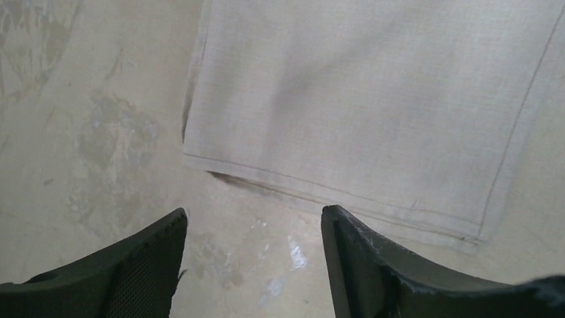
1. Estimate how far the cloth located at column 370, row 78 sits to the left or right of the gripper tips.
Maybe 7.9 cm to the right.
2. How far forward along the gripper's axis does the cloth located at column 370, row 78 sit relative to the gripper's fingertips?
12.8 cm ahead.
